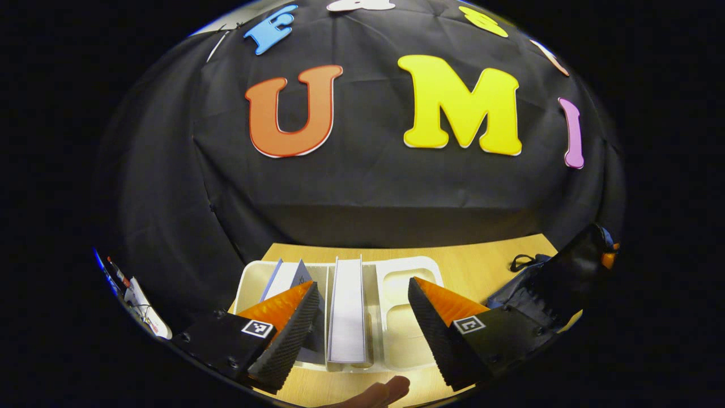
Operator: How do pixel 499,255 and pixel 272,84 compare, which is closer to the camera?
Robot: pixel 272,84
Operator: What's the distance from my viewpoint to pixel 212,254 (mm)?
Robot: 536
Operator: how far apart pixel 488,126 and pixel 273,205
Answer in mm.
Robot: 678
